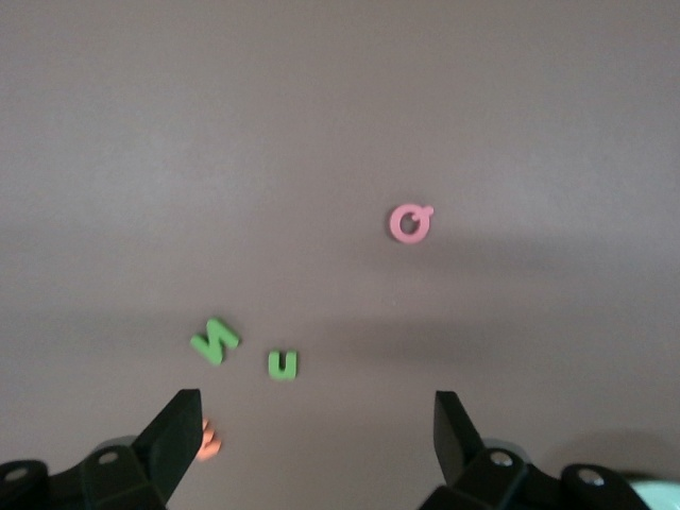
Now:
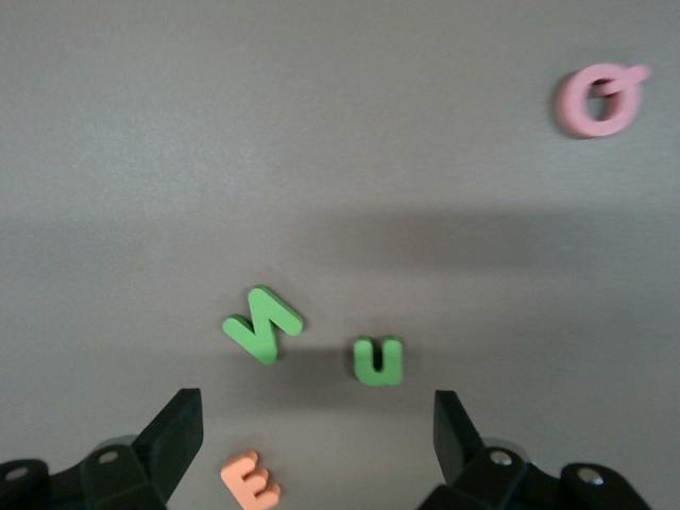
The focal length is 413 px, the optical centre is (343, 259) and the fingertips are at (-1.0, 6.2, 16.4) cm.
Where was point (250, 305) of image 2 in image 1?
[207, 328]
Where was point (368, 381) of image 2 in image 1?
[275, 377]
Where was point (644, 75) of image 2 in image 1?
[430, 212]
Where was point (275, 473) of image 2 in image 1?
[218, 432]
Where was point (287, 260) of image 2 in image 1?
[232, 301]
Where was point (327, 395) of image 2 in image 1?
[252, 385]
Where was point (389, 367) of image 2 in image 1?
[288, 368]
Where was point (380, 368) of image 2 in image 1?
[283, 369]
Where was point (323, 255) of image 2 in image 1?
[253, 300]
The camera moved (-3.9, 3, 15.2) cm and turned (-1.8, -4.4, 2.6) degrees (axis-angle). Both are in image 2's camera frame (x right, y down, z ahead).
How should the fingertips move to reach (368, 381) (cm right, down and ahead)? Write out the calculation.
Match in image 1: (275, 377)
Lens distortion: small
Without the rotation = (275, 377) rotated by (1.8, 4.4, -2.6) degrees = (313, 364)
Disparity in x = 313 − 368 = -55 px
Pixels from centre = 313 − 343 = -30 px
Depth = (focal length × move right − pixels from centre × move ahead) ÷ disparity = (413 × (-3.9) − (-30) × 15.2) ÷ (-55) = (-1610.7 − (-456)) ÷ (-55) = -1154.7 ÷ (-55) = 21.0 cm
Right of the camera = (x − centre x) × depth ÷ focal length = (368 − 343) × 21.0 ÷ 413 = 1.3 cm
Down from the camera = (y − centre y) × depth ÷ focal length = (381 − 259) × 21.0 ÷ 413 = 6.2 cm
Offset = (right, down, depth) − fingertips = (1.3, 6.2, 21.0) − (-1.0, 6.2, 16.4) = (2.3, 0.0, 4.6) cm
Between the fingers? no
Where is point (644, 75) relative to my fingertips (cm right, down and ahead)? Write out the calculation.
Match in image 1: (430, 212)
Lens distortion: small
Without the rotation = (430, 212) rotated by (1.8, 4.4, -2.6) degrees = (462, 193)
Disparity in x = 462 − 644 = -182 px
Pixels from centre = 462 − 343 = 119 px
Depth = (focal length × move right − pixels from centre × move ahead) ÷ disparity = (413 × (-3.9) − 119 × 15.2) ÷ (-182) = (-1610.7 − 1808.8) ÷ (-182) = -3419.5 ÷ (-182) = 18.8 cm
Right of the camera ≈ 13.9 cm
Down from the camera ≈ -8.4 cm
Offset = (right, down, depth) − fingertips = (13.9, -8.4, 18.8) − (-1.0, 6.2, 16.4) = (14.9, -14.6, 2.4) cm
Between the fingers? no
